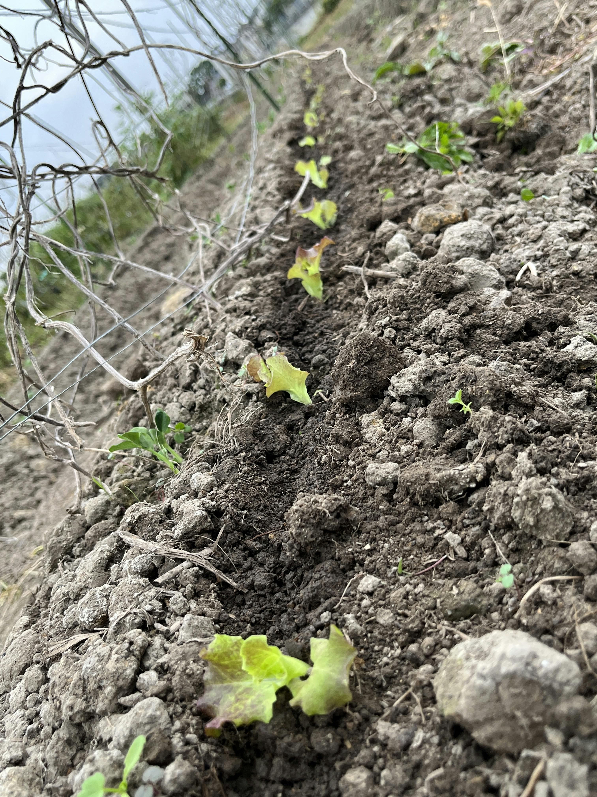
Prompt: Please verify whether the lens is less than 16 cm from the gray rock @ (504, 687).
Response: no

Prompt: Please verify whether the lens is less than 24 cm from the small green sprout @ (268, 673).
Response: no

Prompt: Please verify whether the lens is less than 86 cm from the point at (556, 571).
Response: yes

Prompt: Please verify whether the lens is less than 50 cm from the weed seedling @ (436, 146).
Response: no

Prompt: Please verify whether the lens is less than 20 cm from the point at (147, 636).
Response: no

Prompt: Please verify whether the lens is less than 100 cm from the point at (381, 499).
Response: yes

